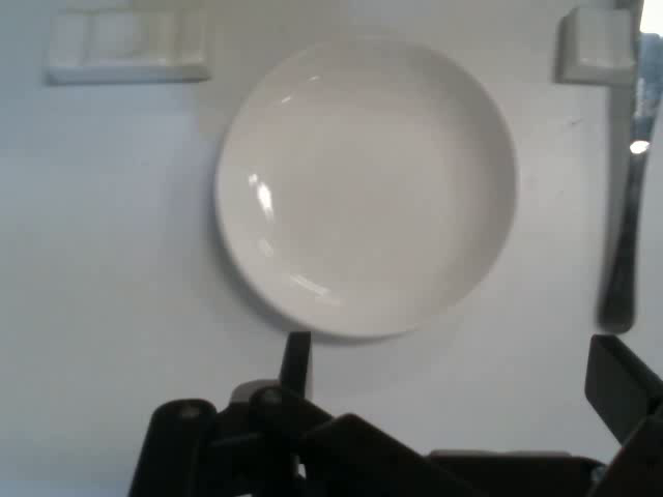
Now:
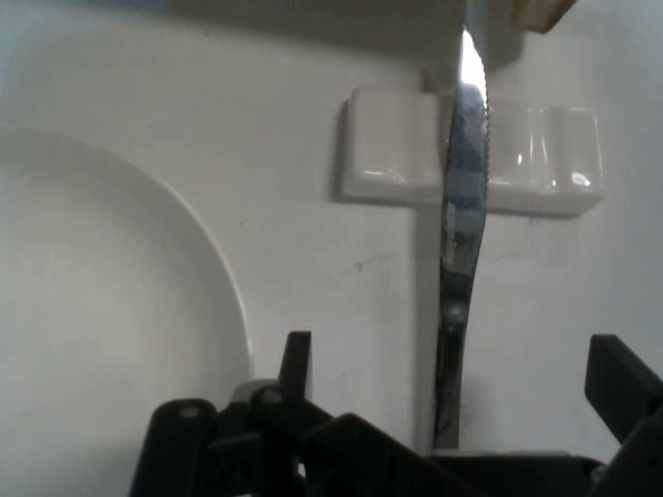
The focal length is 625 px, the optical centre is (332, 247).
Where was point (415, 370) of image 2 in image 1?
[612, 187]
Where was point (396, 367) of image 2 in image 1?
[599, 185]
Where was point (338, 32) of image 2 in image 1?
out of view
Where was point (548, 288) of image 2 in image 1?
out of view
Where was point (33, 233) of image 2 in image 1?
[377, 104]
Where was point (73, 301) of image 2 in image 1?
[401, 144]
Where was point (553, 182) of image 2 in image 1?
out of view
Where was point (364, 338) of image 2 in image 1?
[578, 168]
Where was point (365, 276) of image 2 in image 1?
[578, 130]
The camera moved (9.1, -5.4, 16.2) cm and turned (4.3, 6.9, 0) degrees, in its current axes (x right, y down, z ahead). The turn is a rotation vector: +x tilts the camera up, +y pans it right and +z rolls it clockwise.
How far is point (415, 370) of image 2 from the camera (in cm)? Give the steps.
In image 1: (612, 187)
Lens distortion: small
Without the rotation = (612, 187) rotated by (-4.3, -6.9, 0) degrees = (525, 236)
Shift in y = 236 - 370 = -134 px
Pixels from centre = 236 - 247 = -11 px
Depth = (focal length × move down - pixels from centre × move ahead) / shift = (625 × (-5.4) - (-11) × 16.2) / (-134) = (-3375 - (-178.2)) / (-134) = -3196.8 / (-134) = 23.9 cm
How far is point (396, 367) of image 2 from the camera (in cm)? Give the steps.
In image 1: (599, 185)
Lens distortion: small
Without the rotation = (599, 185) rotated by (-4.3, -6.9, 0) degrees = (513, 234)
Shift in y = 234 - 367 = -133 px
Pixels from centre = 234 - 247 = -13 px
Depth = (focal length × move down - pixels from centre × move ahead) / shift = (625 × (-5.4) - (-13) × 16.2) / (-133) = (-3375 - (-210.6)) / (-133) = -3164.4 / (-133) = 23.8 cm
